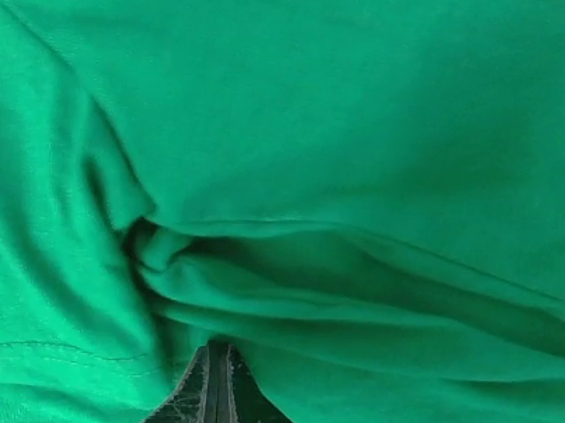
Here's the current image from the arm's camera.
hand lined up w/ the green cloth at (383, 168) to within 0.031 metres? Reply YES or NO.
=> NO
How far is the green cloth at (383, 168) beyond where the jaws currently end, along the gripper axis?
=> It's 0.2 inches.
